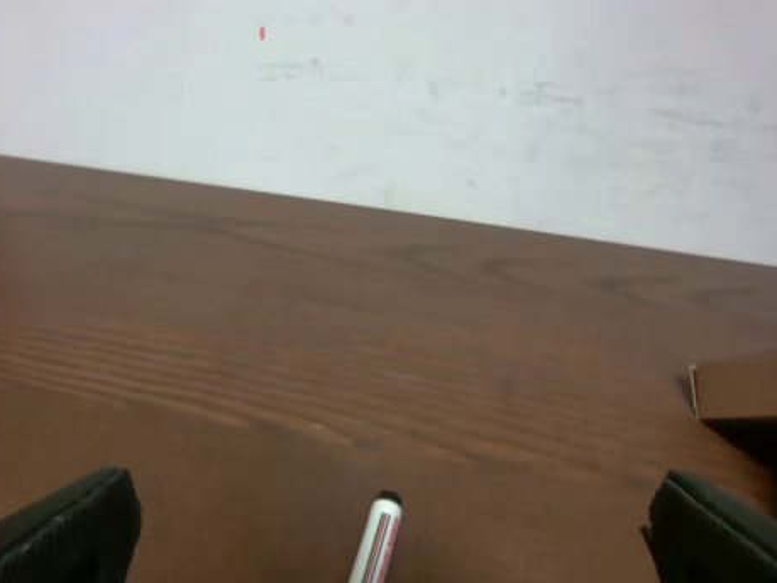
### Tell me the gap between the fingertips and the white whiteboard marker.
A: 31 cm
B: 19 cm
B

